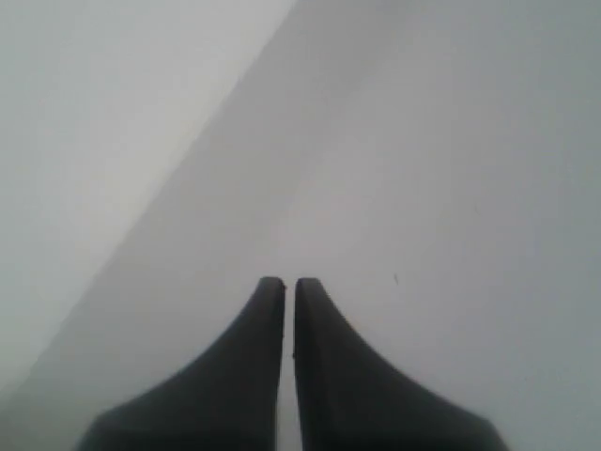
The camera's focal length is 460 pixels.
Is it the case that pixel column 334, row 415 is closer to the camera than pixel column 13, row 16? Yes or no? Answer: yes
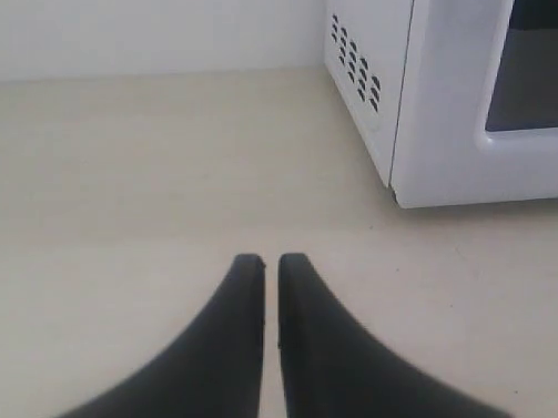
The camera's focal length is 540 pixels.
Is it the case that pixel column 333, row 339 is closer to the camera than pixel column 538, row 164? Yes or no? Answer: yes
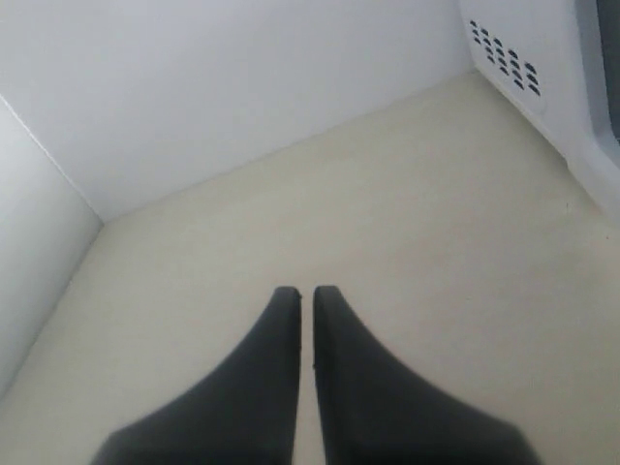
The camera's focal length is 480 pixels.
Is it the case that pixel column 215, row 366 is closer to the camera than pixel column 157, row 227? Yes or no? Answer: yes
